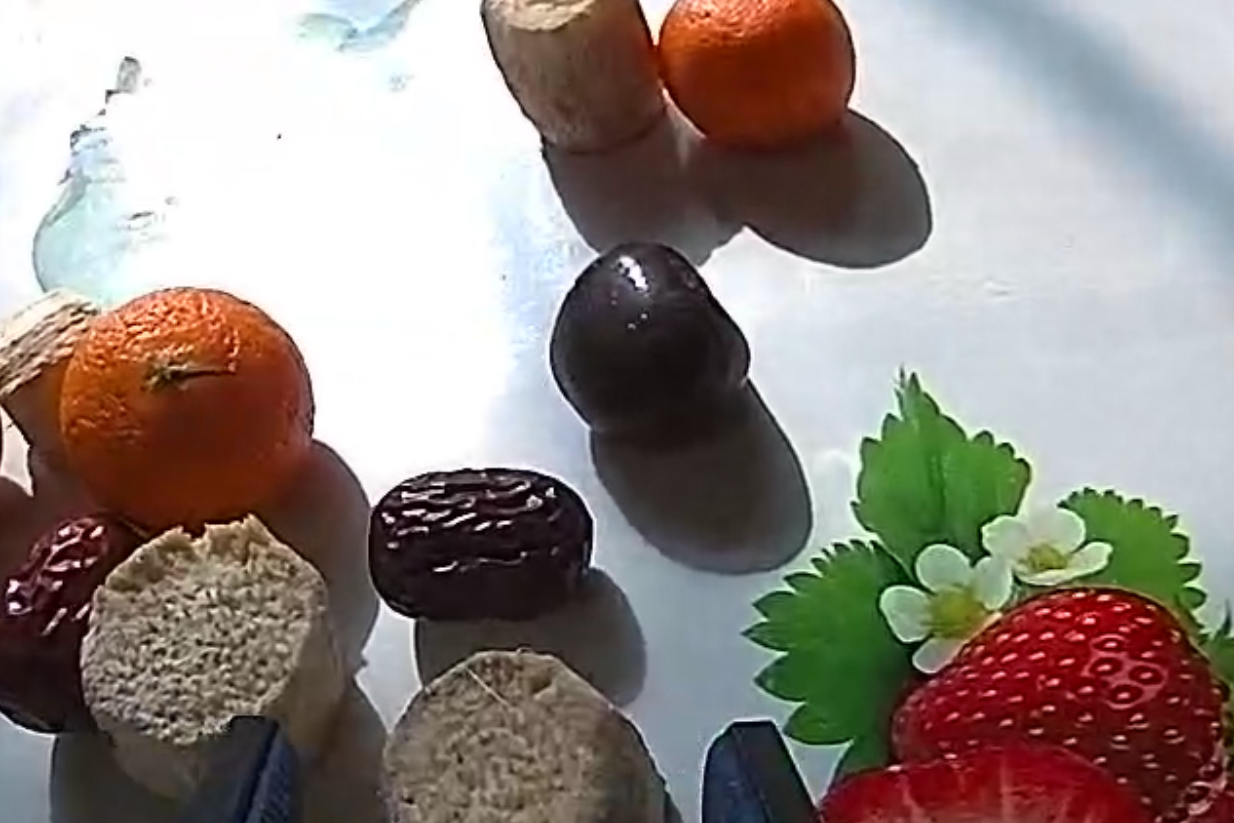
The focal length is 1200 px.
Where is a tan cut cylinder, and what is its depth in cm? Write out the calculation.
Position in the image: (570, 38)
Endpoints: (501, 72), (645, 16)
Span in the image = √((645 - 501)² + (72 - 16)²) = 155 px
Real span ≈ 2.5 cm
Depth = focal length · real span / span in the image = 1200 · 2.5 / 155 = 19.4 cm
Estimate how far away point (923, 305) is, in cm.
16.6
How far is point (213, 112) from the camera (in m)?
0.241
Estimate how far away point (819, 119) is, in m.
0.180
